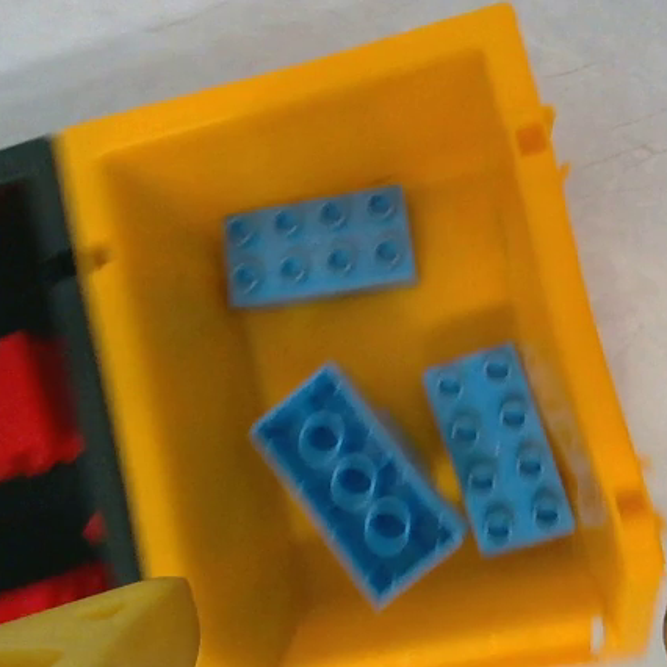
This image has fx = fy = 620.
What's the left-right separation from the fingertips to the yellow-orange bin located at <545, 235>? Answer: 2.8 cm right
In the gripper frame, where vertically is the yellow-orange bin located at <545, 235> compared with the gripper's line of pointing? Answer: 3.9 cm up
